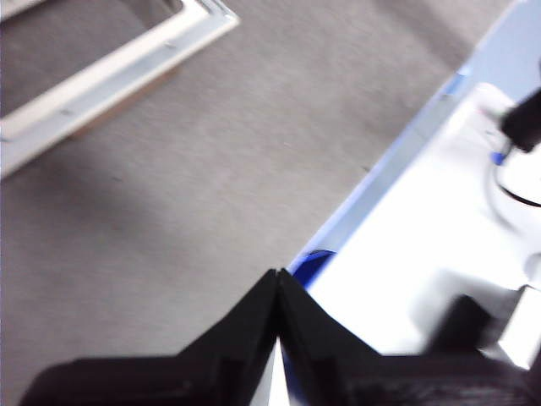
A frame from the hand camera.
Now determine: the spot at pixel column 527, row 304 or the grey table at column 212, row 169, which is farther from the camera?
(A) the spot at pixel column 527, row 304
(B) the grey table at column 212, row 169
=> (B)
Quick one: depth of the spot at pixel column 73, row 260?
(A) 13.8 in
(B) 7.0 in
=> (A)
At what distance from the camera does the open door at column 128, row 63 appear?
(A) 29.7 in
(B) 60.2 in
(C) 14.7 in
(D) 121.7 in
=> (C)
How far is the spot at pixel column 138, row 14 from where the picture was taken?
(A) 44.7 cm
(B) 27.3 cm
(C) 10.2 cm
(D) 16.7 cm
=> (A)
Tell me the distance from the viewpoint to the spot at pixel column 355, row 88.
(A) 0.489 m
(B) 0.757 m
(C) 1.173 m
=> (A)
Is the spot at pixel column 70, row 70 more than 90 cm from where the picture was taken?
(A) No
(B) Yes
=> (A)
